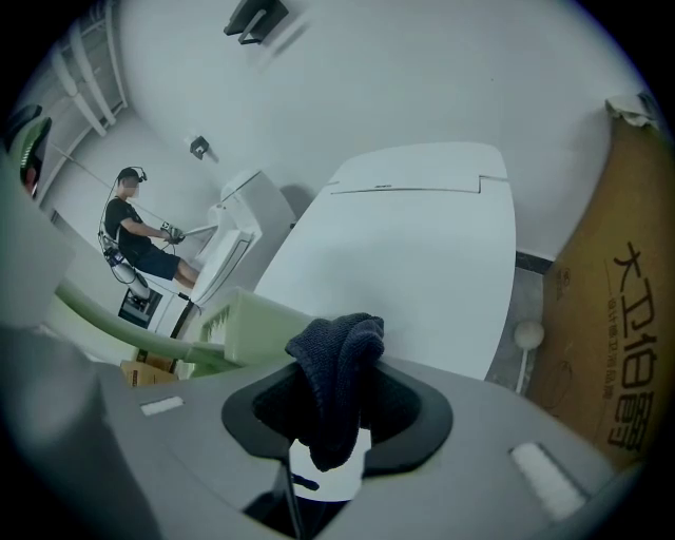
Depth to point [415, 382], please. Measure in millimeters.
Approximately 62mm.

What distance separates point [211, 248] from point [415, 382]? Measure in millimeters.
Approximately 1844mm.

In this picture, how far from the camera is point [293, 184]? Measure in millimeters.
Approximately 856mm.

